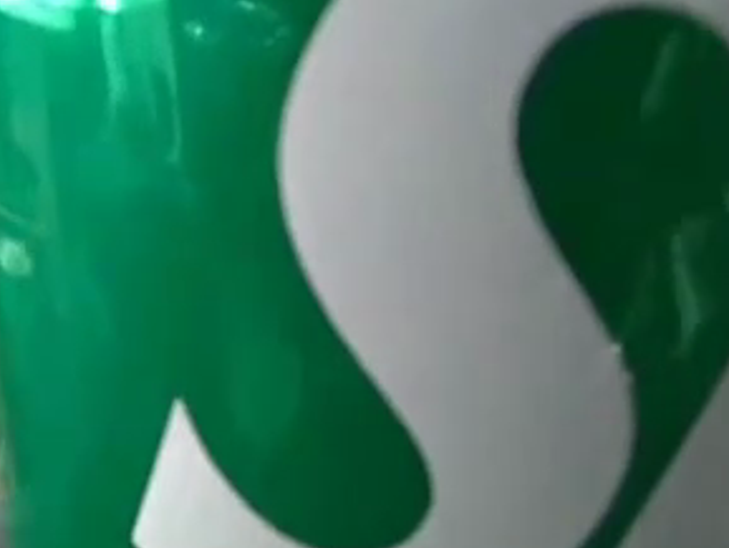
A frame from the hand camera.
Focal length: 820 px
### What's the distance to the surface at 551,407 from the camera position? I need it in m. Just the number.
0.048

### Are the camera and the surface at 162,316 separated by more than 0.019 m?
Yes.

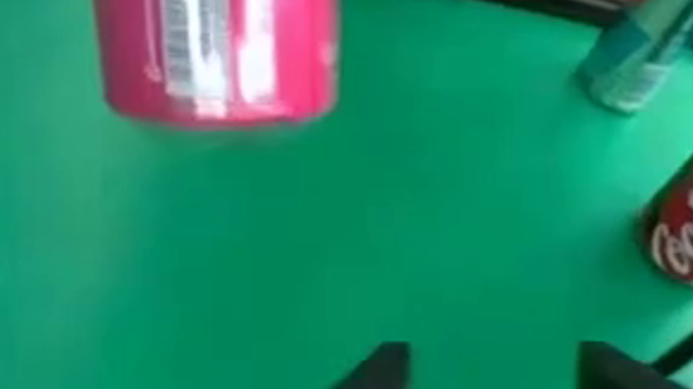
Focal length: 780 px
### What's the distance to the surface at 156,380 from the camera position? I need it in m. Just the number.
0.334

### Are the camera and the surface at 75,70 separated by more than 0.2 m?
Yes.

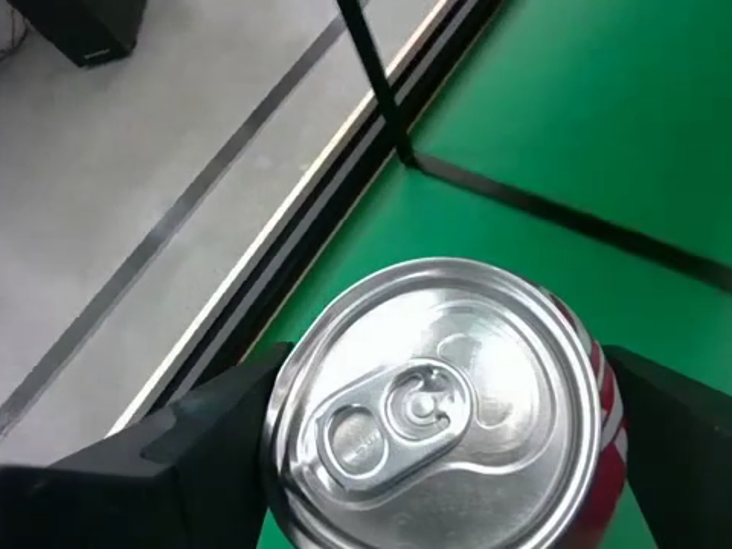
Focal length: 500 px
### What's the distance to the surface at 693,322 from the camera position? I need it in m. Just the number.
0.195

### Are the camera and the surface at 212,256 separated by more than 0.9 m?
Yes.

